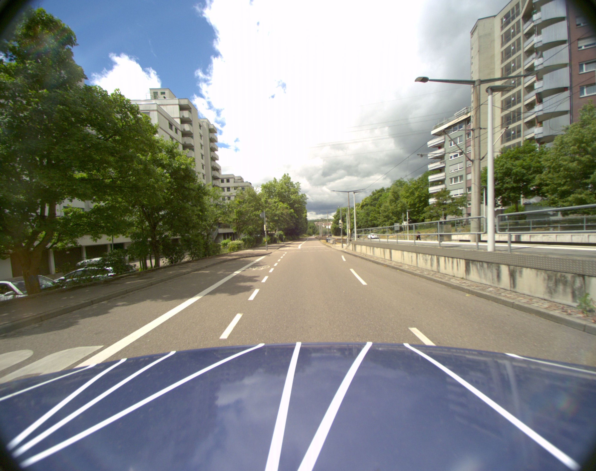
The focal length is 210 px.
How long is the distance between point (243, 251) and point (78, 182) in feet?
50.9

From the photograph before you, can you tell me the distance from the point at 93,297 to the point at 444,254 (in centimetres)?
1055

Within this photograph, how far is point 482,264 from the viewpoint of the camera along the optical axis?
5.29m

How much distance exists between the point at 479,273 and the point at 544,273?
1465mm

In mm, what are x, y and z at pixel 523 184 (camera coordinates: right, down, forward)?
(22391, -5273, 20862)

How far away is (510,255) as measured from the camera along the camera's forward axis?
15.7 feet

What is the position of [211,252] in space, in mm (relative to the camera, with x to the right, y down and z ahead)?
(-6732, 1094, 16081)

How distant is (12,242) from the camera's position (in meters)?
6.13

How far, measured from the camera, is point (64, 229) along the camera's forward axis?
649cm

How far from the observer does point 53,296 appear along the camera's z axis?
6.06 m

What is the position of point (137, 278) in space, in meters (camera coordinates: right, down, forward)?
(-6.72, 1.69, 8.69)

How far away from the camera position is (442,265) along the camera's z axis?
267 inches

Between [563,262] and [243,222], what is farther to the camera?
[243,222]

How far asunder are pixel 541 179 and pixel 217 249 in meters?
27.7

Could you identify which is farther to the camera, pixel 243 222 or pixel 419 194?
pixel 419 194

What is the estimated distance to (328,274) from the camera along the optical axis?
854 centimetres

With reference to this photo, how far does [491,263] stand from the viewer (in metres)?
5.05

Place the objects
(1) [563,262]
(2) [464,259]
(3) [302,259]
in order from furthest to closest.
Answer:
(3) [302,259] → (2) [464,259] → (1) [563,262]

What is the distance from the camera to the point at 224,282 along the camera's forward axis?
7930mm

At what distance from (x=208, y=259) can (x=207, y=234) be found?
7.36ft

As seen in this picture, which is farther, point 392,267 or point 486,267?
point 392,267

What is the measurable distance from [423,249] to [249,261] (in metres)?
10.7

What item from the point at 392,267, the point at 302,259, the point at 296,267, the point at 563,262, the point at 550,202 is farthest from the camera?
the point at 550,202
